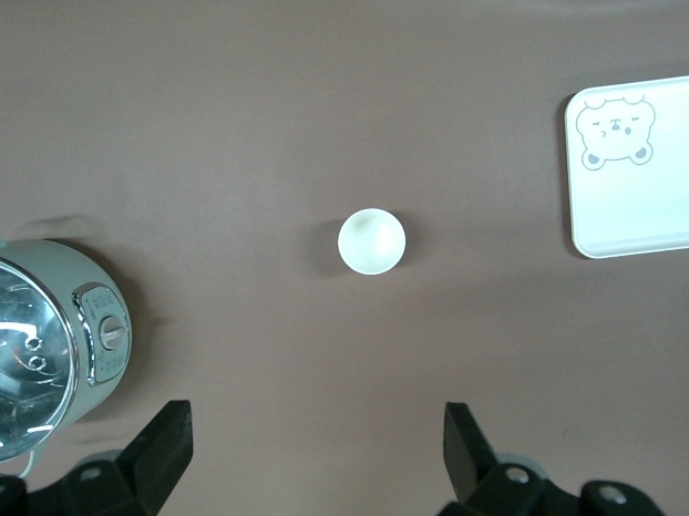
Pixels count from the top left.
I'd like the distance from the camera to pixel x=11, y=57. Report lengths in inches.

22.3 inches

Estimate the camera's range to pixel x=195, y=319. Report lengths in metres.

0.596 metres

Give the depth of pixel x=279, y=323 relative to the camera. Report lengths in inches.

23.4 inches

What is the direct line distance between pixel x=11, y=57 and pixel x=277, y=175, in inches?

15.0 inches

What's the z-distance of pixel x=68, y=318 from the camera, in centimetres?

46.8 centimetres

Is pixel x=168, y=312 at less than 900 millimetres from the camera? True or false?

true

